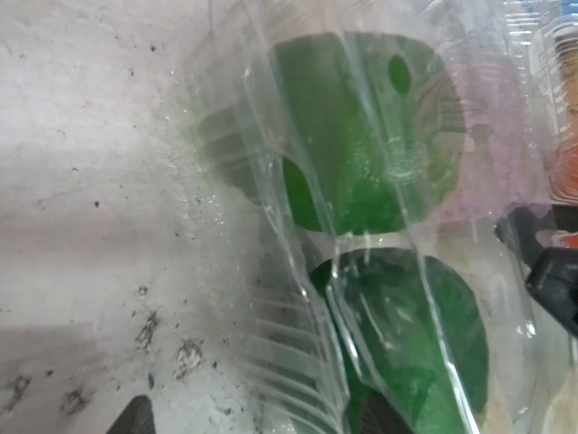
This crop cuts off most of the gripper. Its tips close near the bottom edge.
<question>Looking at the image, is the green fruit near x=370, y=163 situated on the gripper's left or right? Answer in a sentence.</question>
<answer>The answer is right.</answer>
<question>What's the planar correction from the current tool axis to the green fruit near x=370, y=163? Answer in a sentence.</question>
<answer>The gripper should go 1.2 inches right and 1.7 inches up.</answer>
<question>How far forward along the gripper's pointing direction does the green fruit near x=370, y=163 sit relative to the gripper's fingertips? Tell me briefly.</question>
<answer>1.7 inches from the fingertips.</answer>
